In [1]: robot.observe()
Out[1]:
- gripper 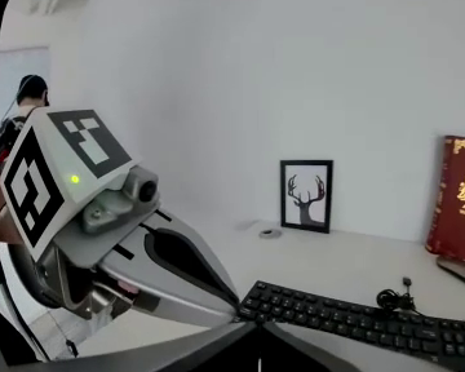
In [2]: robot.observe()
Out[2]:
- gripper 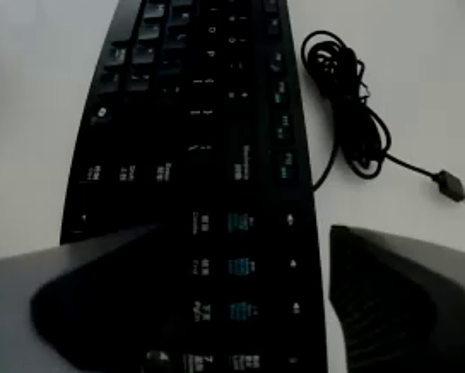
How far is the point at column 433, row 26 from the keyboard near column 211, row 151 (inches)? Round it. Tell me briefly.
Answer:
9 inches
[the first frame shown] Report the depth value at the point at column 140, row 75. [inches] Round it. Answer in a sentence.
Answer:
It's 37 inches away.
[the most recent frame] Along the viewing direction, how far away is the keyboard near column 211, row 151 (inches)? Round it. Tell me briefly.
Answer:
Depth: 5 inches.
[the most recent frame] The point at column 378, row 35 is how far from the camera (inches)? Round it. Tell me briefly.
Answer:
Approximately 6 inches.
